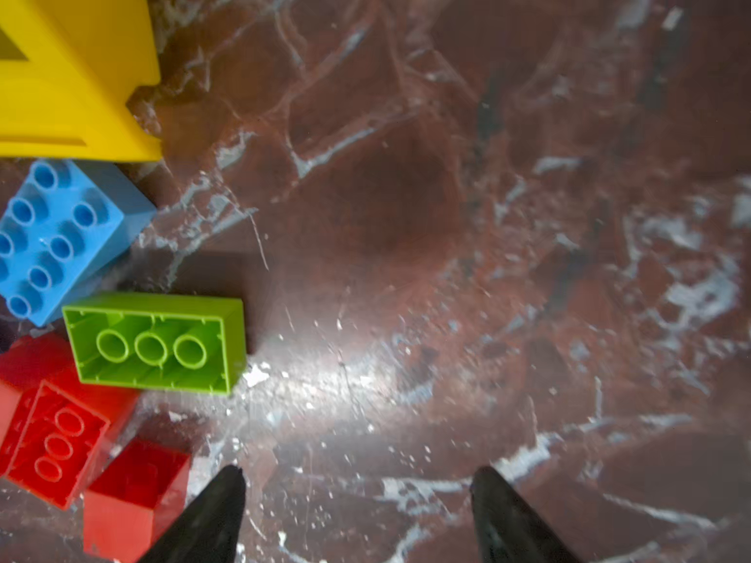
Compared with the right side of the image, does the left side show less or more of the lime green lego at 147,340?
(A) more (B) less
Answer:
(A) more
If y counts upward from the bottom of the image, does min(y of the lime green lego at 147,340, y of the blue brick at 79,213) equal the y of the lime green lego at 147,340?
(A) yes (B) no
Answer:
(A) yes
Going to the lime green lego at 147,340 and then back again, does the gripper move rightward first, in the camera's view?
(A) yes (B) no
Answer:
(B) no
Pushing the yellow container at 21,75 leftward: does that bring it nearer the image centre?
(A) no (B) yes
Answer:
(A) no
